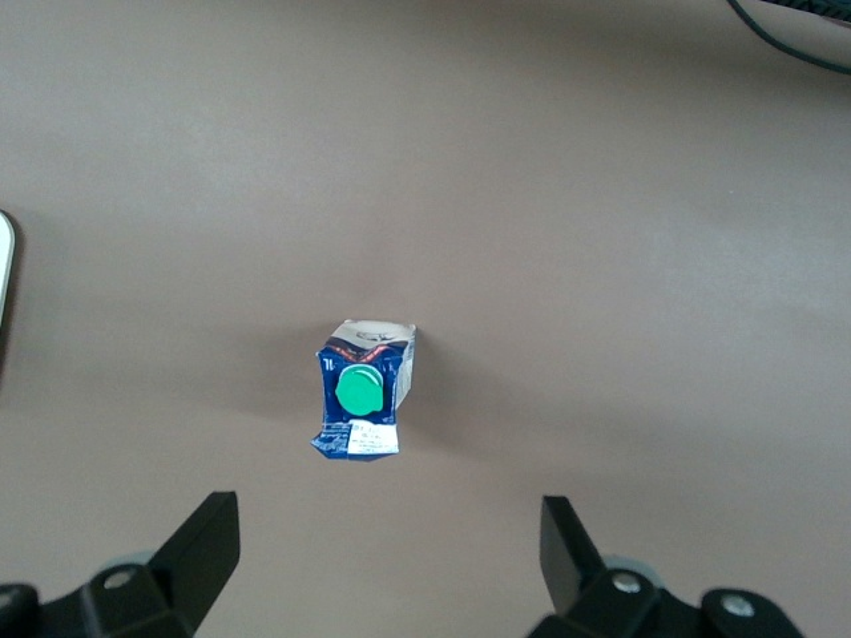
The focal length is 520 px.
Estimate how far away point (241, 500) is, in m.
0.566
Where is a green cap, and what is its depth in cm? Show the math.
Pixel: (359, 391)
Opposite edges: (335, 390), (382, 390)
Apparent span = 382 − 335 = 47 px
Physical span ≈ 3.1 cm
Distance = focal length × physical span ÷ apparent span = 520 × 3.1 ÷ 47 = 34.3 cm
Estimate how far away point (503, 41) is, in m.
0.512
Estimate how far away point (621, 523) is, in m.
0.563
